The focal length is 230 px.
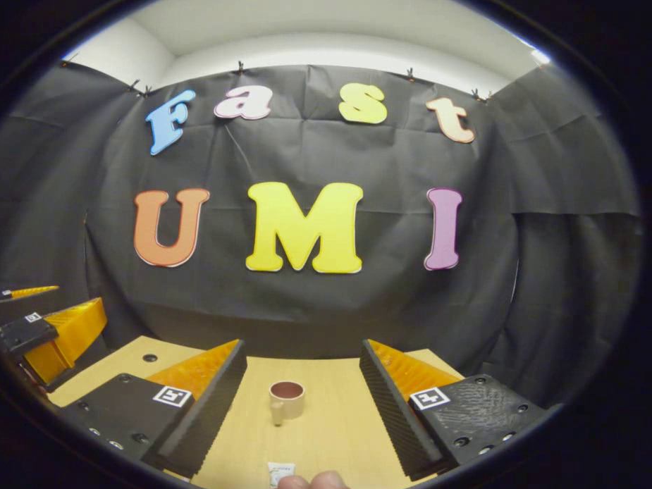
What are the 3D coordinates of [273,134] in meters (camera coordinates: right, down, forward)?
(-0.193, -0.481, 0.764)

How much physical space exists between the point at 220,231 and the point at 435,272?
792 mm

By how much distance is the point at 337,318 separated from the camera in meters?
0.75

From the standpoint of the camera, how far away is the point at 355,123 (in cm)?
80.8

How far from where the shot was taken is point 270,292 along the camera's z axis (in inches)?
28.47

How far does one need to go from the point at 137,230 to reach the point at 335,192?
785 mm

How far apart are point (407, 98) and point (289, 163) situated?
74.3 cm

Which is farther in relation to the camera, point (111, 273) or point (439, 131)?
point (439, 131)

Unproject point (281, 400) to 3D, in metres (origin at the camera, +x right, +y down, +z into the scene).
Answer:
(-0.085, 0.384, 0.375)

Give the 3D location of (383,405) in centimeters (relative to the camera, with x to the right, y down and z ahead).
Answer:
(3.1, 8.9, 8.3)

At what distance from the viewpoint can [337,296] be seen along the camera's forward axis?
0.74 m

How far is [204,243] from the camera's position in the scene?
0.71 m

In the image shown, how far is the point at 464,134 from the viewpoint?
830 mm

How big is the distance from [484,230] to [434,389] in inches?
38.48

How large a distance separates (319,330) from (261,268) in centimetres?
32.0

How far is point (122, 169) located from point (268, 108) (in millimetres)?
701

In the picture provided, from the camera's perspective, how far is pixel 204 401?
0.06m

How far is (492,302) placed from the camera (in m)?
0.81

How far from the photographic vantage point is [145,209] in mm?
674
